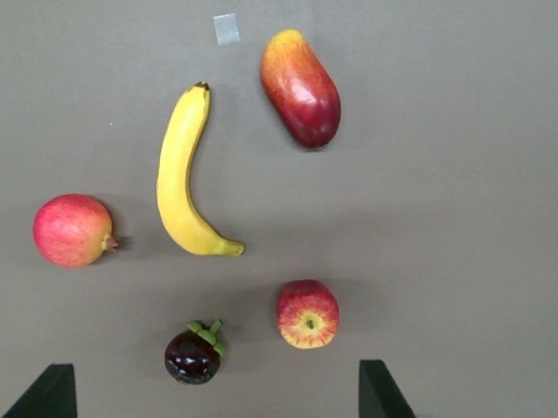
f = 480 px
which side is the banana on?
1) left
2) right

1)

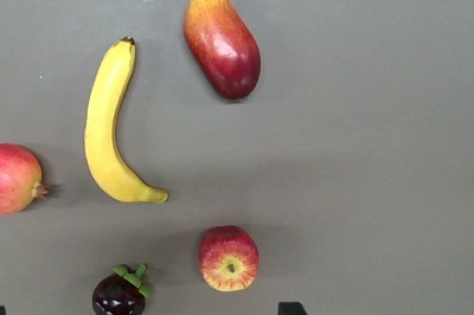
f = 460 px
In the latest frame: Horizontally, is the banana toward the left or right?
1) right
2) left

2)

